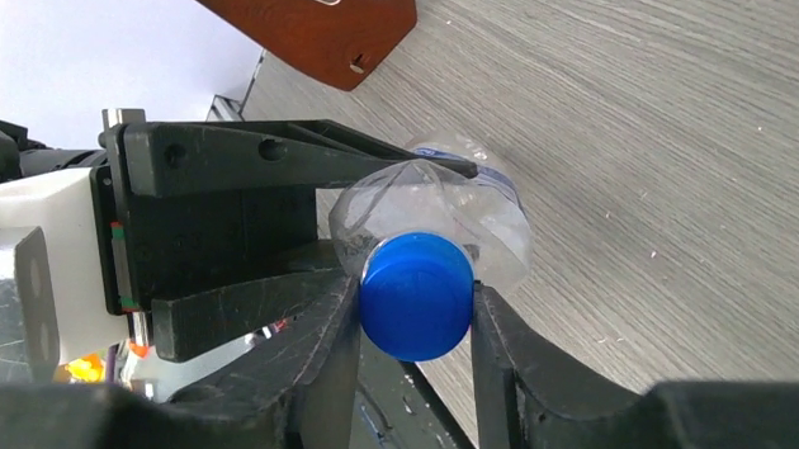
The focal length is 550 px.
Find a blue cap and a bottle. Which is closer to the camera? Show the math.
Blue cap: pixel (417, 279), depth ≈ 13.5 cm
Bottle: pixel (455, 211), depth ≈ 18.1 cm
Compare the depths: 13.5 < 18.1
Answer: blue cap
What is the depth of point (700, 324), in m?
0.268
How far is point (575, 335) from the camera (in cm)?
31.7
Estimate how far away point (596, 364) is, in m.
0.306
